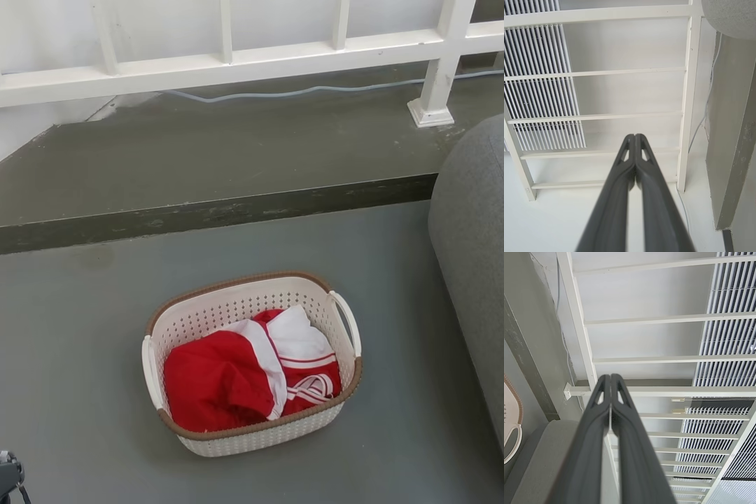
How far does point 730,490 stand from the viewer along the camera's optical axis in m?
1.755

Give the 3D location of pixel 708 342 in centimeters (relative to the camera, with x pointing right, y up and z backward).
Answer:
(35.6, 16.3, -90.3)

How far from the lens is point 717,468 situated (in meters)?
1.392

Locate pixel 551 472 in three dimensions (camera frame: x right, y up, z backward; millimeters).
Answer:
(-246, -299, -574)

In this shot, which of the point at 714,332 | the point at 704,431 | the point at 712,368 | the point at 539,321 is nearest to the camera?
the point at 539,321

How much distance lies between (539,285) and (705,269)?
0.717 m

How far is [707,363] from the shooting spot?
1017 millimetres

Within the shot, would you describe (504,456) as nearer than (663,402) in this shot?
Yes

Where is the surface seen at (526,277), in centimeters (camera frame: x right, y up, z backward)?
(-38.3, 37.3, -63.2)

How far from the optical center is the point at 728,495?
72.09 inches

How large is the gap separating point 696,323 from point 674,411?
1.884 feet

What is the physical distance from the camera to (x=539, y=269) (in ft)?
2.368

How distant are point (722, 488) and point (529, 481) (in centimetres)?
173.2

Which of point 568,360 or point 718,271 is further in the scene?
point 568,360

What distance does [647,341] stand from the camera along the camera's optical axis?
108.3cm

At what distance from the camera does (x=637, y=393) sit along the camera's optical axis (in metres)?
0.983

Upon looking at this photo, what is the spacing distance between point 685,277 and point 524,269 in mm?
677

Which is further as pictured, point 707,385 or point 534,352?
point 707,385

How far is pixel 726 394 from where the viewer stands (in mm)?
969

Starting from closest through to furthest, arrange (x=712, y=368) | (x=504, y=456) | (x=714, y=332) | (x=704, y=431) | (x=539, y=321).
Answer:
1. (x=504, y=456)
2. (x=539, y=321)
3. (x=714, y=332)
4. (x=712, y=368)
5. (x=704, y=431)

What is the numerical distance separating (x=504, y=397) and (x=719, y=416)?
3.365ft

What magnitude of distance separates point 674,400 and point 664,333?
439 mm

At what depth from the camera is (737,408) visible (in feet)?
3.984
